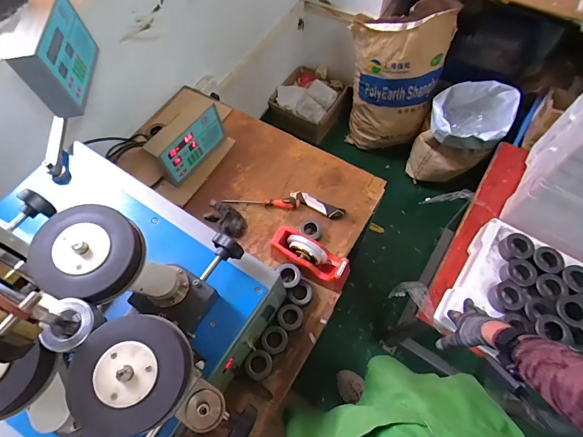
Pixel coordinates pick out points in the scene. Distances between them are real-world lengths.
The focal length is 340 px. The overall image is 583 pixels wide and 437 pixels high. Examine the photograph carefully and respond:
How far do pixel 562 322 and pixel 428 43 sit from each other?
3.620ft

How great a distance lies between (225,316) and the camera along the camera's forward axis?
0.661 m

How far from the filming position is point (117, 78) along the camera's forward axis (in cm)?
102.3

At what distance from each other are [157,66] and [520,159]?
1.164m

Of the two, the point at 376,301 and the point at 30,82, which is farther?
the point at 376,301

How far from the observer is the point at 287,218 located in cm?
96.0

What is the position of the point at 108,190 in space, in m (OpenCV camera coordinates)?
(-0.400, -0.061, 0.747)

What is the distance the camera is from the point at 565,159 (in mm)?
678

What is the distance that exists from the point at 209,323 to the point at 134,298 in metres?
0.142

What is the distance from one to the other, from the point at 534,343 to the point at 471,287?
283mm

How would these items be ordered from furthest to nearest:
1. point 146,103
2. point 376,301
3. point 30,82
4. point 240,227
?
point 376,301 > point 146,103 > point 240,227 > point 30,82

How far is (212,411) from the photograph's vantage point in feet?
1.657

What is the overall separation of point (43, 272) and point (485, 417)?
0.631 metres

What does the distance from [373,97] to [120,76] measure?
1.024 metres

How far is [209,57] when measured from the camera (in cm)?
131.7

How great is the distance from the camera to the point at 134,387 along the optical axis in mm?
403

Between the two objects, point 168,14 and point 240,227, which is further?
point 168,14

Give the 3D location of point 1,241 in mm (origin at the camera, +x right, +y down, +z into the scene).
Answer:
(-454, 36, 535)

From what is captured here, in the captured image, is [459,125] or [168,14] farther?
[459,125]

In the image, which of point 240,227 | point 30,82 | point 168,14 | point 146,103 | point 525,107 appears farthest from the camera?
point 525,107

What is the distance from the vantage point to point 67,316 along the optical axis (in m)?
0.423

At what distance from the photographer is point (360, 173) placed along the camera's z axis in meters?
1.022

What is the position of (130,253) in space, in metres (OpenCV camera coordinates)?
(-0.223, 0.048, 0.472)
